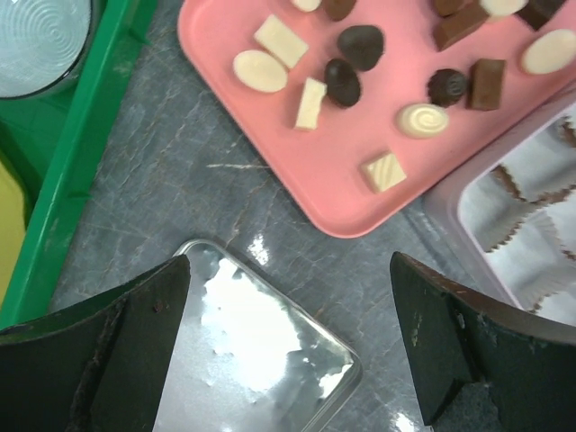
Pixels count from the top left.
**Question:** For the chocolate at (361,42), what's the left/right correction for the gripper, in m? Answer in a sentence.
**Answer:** Measured sideways from the fingers, the position of the chocolate at (361,42) is 0.051 metres right.

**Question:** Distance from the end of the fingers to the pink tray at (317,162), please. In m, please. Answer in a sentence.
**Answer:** Measured from the fingertips, the pink tray at (317,162) is 0.144 metres away.

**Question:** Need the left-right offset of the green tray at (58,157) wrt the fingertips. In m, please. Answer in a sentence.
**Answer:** I need to move sideways to line up with the green tray at (58,157), and the move is 0.143 metres left.

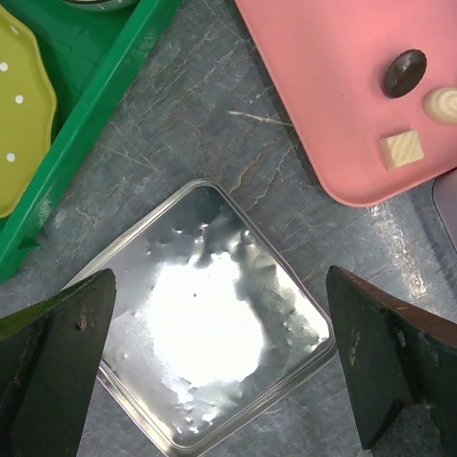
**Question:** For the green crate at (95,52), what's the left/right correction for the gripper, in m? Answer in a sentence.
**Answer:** Measured sideways from the fingers, the position of the green crate is 0.103 metres left.

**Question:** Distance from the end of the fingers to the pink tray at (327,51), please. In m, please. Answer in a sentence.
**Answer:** Measured from the fingertips, the pink tray is 0.227 metres away.

